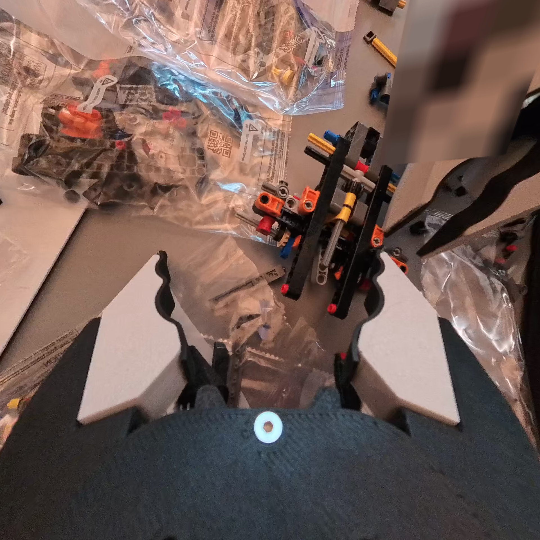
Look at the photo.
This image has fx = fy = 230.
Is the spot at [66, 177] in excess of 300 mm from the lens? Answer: No
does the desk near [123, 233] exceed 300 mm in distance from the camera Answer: No
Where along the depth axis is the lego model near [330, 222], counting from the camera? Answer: 135 mm
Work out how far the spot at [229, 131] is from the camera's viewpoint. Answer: 165 mm
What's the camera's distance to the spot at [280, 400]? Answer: 142 mm
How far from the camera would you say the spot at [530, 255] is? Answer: 185 mm
